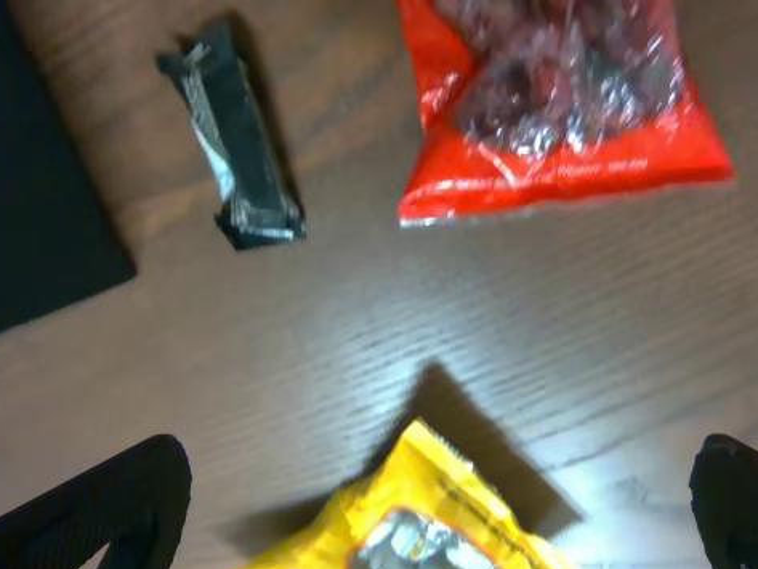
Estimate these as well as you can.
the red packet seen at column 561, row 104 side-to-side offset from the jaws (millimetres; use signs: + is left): -38
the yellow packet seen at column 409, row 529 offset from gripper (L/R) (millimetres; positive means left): 12
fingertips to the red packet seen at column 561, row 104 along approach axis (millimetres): 97
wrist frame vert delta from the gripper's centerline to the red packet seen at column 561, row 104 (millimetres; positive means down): -56
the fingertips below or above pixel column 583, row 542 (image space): above
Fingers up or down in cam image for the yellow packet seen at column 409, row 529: down
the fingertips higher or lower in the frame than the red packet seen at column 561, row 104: lower
